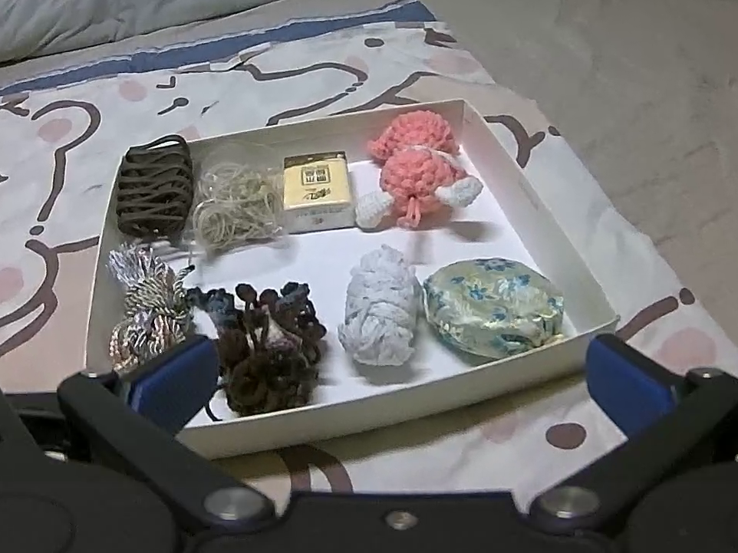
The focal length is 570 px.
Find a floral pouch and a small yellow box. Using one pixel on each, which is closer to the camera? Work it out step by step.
Floral pouch: pixel (492, 307), depth ≈ 34.7 cm
Small yellow box: pixel (318, 192), depth ≈ 44.4 cm
Comparison: 34.7 < 44.4
Closer: floral pouch
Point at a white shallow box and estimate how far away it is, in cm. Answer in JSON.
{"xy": [526, 217], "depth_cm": 43.2}
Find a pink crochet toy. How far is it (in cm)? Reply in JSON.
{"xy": [418, 169], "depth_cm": 43.5}
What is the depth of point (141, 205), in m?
0.41
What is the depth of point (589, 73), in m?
0.69
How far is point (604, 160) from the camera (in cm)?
55.5
